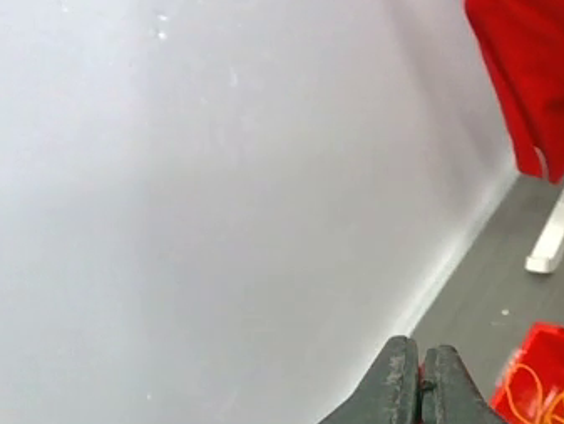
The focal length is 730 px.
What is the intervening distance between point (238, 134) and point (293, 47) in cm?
10.9

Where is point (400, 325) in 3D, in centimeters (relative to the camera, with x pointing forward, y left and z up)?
(90.6, -15.2, -14.5)

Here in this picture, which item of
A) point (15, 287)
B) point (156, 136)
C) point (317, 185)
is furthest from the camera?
point (317, 185)

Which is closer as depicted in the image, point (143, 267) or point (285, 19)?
point (143, 267)

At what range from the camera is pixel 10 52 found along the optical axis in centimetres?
62.9

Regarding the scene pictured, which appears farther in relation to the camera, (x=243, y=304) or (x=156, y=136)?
(x=243, y=304)

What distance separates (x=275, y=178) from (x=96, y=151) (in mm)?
186

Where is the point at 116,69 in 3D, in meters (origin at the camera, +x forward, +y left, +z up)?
(0.675, 0.137, 0.121)

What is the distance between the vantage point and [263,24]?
0.747 meters

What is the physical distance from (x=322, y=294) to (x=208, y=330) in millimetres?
144

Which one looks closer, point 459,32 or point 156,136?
point 156,136

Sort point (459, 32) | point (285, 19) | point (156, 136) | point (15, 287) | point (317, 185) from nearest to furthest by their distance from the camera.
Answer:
point (15, 287) < point (156, 136) < point (285, 19) < point (317, 185) < point (459, 32)

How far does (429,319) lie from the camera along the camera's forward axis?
89.4 cm

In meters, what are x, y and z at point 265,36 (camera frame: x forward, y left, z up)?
(0.750, 0.012, 0.174)

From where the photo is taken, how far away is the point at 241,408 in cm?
79.9

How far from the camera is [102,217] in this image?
68.6 centimetres

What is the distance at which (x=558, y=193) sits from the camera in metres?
0.900

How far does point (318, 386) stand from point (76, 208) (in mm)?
351

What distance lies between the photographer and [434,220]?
92.5 centimetres

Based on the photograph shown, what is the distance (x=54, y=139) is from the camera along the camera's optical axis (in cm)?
65.5

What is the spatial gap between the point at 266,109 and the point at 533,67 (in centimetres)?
27.6

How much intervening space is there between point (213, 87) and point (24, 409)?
335 mm

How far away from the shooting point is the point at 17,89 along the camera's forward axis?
2.083ft
